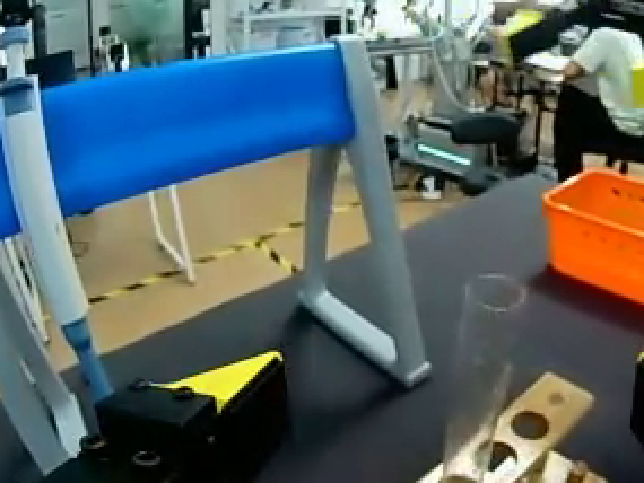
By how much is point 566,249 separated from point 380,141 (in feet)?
0.94

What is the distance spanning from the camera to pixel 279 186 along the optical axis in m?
2.91

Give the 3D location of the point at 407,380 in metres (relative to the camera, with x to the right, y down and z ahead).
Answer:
(0.066, 0.116, 0.382)

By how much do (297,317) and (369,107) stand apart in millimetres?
244

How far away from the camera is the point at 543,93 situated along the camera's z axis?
2.65 metres

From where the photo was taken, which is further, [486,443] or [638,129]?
[638,129]

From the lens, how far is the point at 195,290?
1.97 meters

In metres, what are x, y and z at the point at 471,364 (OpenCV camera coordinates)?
(0.050, 0.044, 0.159)

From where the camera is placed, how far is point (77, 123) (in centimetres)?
23.6

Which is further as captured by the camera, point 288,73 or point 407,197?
point 407,197

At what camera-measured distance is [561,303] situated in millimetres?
454

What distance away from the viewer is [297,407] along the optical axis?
1.254ft

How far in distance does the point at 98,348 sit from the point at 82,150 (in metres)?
1.66

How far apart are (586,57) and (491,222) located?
1900mm

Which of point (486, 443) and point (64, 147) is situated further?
point (64, 147)

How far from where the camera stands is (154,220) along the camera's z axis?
2.24 meters

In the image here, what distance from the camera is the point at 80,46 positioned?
476.1 centimetres

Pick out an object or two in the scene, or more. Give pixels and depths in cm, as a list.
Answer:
- test tube [484,366]: 15.7 cm
